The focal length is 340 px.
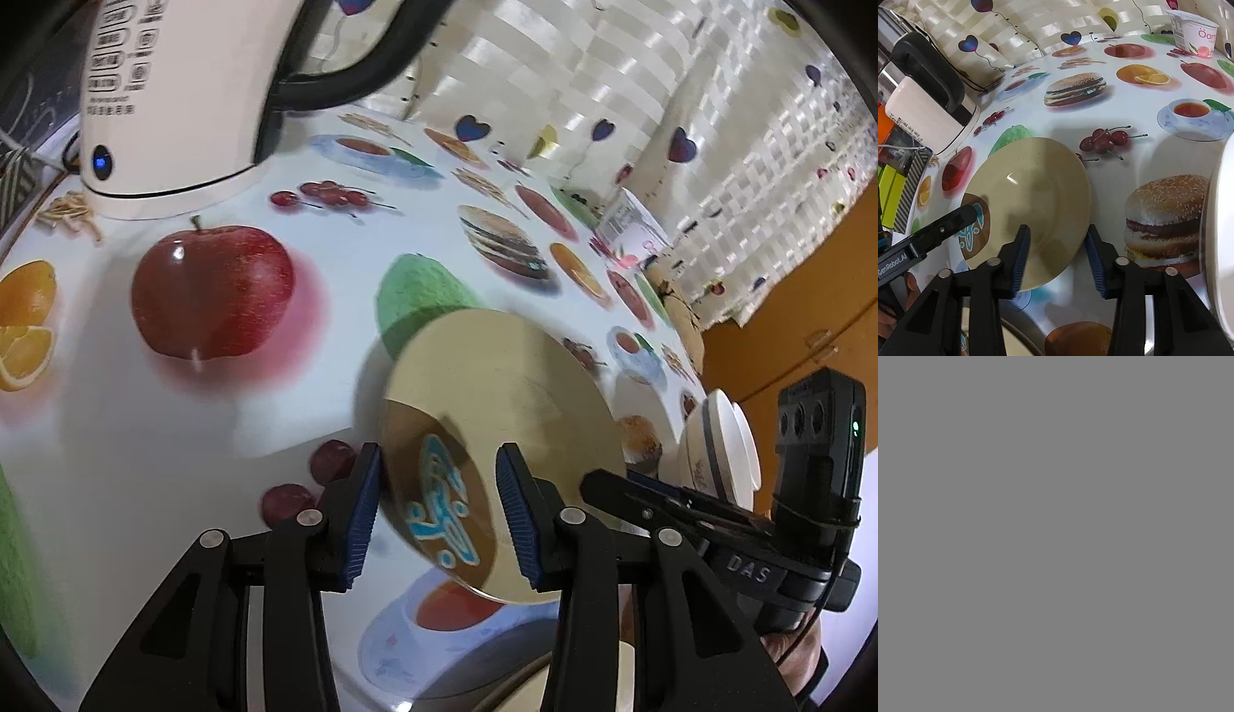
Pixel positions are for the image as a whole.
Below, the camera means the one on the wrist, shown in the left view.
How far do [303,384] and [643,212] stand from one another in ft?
1.60

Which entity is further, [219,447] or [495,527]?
[495,527]

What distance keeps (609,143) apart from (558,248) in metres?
0.27

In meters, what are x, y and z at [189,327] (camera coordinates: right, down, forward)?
(-0.102, -0.017, 0.112)

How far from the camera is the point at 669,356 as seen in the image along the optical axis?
1.225ft

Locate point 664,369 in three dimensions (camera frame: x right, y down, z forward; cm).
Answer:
(27.3, 0.3, 33.6)

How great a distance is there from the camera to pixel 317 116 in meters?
0.25

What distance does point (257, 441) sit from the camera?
0.11 metres

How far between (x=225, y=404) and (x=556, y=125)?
497mm

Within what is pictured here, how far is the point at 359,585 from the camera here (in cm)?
10.1

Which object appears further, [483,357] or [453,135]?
[453,135]

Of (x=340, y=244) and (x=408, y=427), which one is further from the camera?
(x=340, y=244)

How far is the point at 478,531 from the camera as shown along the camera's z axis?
122 mm

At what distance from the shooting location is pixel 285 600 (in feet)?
0.16

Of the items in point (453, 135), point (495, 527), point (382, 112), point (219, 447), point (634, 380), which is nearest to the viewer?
point (219, 447)

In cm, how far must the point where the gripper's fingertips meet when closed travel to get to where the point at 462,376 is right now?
4.2

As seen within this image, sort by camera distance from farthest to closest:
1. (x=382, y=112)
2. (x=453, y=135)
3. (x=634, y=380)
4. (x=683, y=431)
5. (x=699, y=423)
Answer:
(x=453, y=135)
(x=382, y=112)
(x=634, y=380)
(x=683, y=431)
(x=699, y=423)

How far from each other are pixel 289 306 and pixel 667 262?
97.6 cm

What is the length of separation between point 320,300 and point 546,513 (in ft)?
0.43

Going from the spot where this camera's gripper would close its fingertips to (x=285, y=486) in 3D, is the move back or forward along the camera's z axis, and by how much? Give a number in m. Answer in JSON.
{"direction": "back", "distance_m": 0.023}

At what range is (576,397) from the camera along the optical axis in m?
0.19

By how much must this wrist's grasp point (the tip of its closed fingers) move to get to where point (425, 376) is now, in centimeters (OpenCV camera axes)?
(-0.4, -3.1, 1.2)

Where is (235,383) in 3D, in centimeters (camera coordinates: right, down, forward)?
(-7.8, 0.6, 11.4)

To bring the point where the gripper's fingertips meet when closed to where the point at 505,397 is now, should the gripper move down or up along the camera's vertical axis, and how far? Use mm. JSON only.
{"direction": "up", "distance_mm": 19}

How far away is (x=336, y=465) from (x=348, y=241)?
12.6 cm

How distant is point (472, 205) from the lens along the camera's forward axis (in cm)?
27.9

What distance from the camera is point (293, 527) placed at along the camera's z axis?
0.236ft
